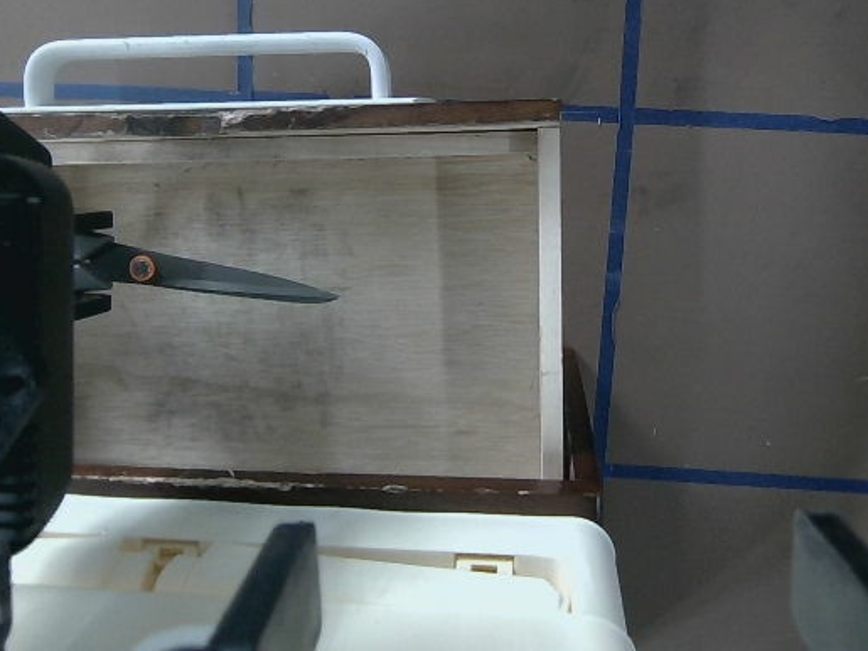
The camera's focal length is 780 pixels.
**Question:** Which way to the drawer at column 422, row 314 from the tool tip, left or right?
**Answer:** left

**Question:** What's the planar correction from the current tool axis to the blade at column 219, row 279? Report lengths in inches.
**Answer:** left by 5; up by 1

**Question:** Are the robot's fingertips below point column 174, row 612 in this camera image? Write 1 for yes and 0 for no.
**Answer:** 0

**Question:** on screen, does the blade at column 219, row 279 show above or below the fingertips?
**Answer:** above

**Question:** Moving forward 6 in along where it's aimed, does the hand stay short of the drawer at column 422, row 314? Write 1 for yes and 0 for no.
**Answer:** 1

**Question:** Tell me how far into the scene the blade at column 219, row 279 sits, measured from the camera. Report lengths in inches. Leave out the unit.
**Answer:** 13

